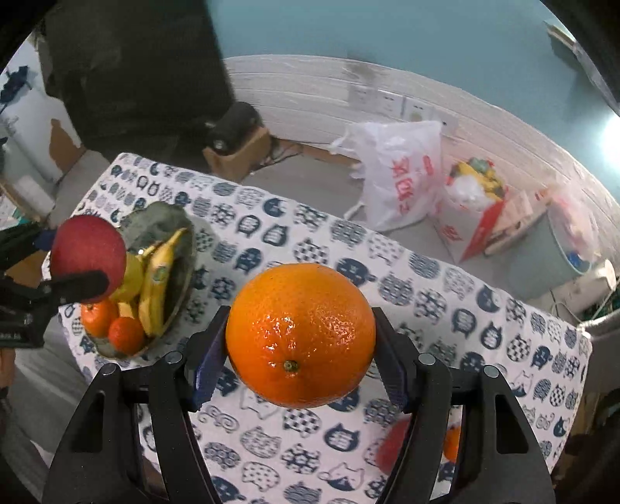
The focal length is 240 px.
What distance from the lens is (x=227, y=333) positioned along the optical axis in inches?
3.49

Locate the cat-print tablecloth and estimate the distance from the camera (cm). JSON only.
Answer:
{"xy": [426, 295], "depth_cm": 23.7}

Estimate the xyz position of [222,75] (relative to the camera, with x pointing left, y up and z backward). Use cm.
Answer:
(29.7, 67.3, -70.4)

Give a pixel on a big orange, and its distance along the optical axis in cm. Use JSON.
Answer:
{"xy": [300, 335], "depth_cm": 7.5}

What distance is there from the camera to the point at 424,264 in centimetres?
24.6

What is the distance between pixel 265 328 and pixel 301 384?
0.078 feet

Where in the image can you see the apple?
[89, 258]

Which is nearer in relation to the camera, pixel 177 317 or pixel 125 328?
pixel 125 328

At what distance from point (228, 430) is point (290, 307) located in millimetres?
224

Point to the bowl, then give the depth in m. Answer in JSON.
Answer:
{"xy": [163, 217], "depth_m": 0.358}

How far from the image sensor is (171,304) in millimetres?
286

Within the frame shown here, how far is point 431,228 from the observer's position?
0.686m

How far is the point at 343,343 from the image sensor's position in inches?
3.03

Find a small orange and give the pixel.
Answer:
(452, 442)

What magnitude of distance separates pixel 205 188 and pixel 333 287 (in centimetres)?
33.0

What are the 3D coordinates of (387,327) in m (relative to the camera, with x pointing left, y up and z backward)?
(-0.036, -0.031, -0.089)

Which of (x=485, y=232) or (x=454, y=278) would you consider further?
(x=485, y=232)

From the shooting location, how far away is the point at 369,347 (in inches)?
3.29

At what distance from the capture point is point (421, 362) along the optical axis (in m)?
0.067

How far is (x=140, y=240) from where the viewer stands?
1.171 ft

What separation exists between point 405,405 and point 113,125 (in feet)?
2.835

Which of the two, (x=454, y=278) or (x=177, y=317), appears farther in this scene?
(x=177, y=317)
